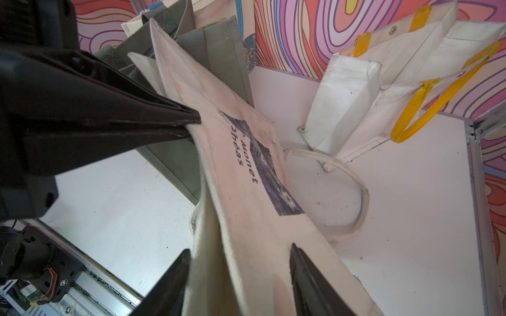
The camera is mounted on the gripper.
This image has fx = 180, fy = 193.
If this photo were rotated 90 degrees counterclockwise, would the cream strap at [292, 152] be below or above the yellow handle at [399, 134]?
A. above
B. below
B
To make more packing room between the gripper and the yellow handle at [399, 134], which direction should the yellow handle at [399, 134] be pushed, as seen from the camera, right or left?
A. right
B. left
A
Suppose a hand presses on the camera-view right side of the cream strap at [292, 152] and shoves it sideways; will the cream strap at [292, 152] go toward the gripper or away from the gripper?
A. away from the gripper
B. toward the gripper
B
